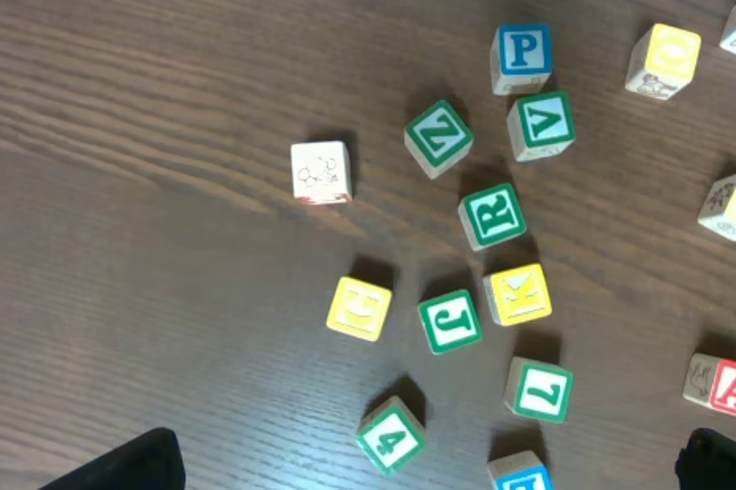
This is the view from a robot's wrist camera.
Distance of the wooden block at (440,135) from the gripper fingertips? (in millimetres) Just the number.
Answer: 229
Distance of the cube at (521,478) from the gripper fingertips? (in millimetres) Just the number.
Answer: 216
